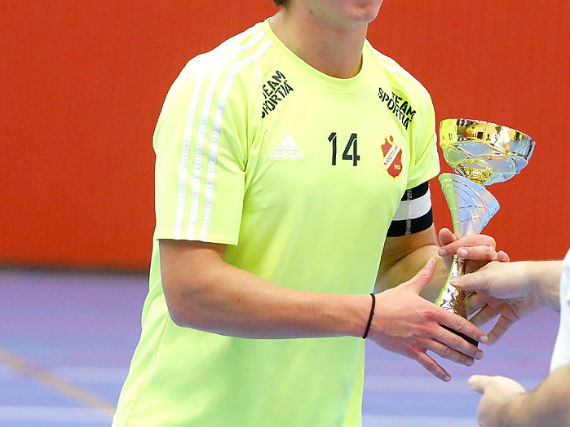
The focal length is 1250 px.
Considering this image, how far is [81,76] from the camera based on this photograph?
12646mm

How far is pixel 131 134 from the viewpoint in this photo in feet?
41.7

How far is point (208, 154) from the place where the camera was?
8.23ft

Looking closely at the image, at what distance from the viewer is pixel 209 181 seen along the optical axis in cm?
249

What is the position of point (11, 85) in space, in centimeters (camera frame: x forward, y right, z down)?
(1258, -271, -127)

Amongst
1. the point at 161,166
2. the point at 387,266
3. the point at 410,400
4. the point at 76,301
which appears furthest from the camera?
the point at 76,301

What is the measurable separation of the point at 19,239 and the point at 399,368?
16.4 feet

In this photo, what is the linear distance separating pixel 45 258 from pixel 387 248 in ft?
33.1

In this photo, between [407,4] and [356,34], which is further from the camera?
[407,4]

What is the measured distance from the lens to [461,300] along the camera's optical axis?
283 cm

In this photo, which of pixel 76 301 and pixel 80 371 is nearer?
pixel 80 371

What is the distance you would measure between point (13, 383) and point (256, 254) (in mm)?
5690

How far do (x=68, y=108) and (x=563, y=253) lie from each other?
5.23 metres

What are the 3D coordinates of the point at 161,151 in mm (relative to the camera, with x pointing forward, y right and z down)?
(2599, -253, -129)

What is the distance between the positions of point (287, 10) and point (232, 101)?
0.37 metres

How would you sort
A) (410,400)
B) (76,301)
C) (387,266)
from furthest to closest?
(76,301) > (410,400) > (387,266)

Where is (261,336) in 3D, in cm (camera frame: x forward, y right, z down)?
(249, -5, 24)

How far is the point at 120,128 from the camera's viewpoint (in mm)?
12678

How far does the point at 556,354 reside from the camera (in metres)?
2.06

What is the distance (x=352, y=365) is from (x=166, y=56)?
10.2 m

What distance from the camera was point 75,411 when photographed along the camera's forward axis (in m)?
7.36

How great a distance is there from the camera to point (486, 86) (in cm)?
1293
